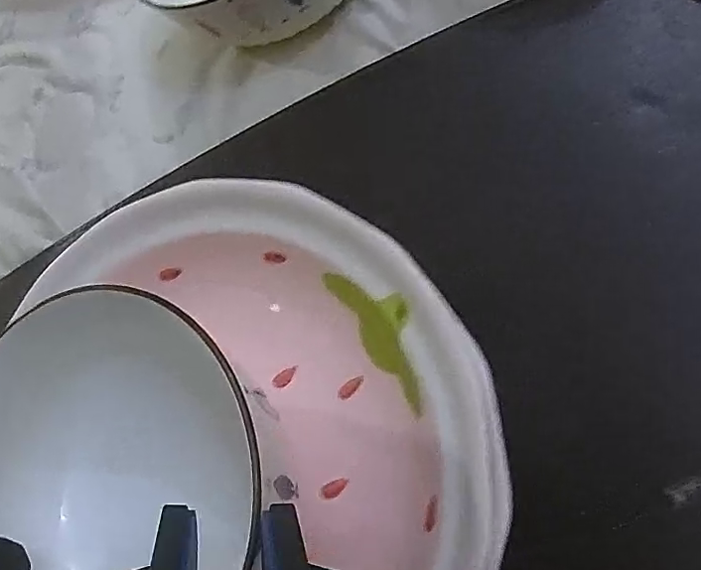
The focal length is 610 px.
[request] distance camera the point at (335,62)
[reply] approx. 25.3 cm
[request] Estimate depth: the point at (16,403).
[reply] approx. 15.4 cm
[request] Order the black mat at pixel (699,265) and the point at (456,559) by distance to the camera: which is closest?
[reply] the point at (456,559)
